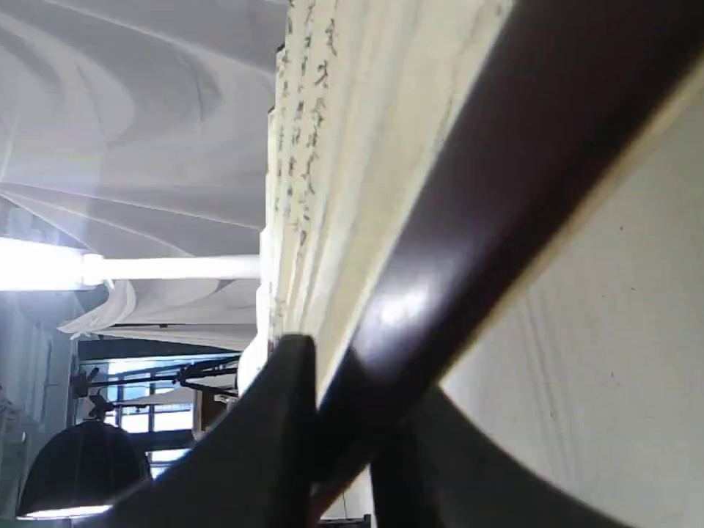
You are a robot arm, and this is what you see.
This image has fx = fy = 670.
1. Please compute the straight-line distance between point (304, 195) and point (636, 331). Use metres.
approximately 0.216 metres
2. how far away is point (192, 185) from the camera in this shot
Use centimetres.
approximately 210.7 centimetres
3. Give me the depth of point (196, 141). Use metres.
approximately 1.866 metres
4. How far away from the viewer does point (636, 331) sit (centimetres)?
approximately 30.4 centimetres
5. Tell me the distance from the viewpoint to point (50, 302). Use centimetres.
approximately 513.8 centimetres
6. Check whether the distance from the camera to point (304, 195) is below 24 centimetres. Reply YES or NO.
YES
